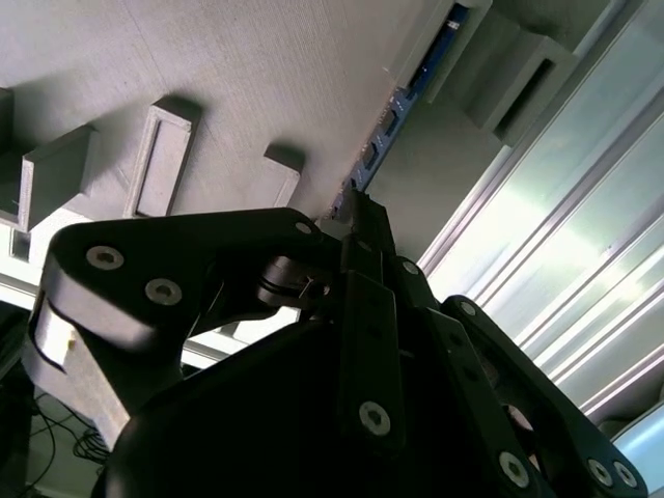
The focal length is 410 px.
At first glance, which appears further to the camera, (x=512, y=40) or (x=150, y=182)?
(x=150, y=182)

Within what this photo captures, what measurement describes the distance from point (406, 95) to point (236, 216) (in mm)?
77

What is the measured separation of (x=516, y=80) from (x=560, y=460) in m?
0.11

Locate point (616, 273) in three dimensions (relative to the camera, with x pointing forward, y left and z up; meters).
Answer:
(0.213, -0.150, -0.014)

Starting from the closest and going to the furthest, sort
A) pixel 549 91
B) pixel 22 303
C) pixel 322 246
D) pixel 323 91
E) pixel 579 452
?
pixel 579 452 → pixel 322 246 → pixel 549 91 → pixel 323 91 → pixel 22 303

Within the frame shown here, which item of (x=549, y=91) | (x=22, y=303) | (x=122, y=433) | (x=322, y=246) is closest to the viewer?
(x=122, y=433)

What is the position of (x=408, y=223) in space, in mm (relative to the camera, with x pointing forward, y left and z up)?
(196, -37, 11)

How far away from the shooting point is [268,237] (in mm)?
104

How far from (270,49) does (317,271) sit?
0.309ft

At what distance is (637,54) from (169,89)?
0.610ft

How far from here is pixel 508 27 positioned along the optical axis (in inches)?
5.88

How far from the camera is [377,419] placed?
64 millimetres

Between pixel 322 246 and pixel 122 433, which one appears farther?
pixel 322 246

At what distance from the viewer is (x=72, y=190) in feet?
0.60

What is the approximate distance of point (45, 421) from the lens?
1.53 m

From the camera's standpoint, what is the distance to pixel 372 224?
0.463 feet

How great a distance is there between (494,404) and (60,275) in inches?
3.20

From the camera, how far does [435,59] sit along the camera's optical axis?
0.13m

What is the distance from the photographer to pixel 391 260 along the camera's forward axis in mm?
125

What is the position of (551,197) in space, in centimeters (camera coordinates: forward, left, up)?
(19.2, -10.4, 2.3)

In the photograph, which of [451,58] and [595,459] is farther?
[451,58]

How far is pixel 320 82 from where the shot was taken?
0.534 feet

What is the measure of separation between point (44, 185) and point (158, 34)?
73 millimetres
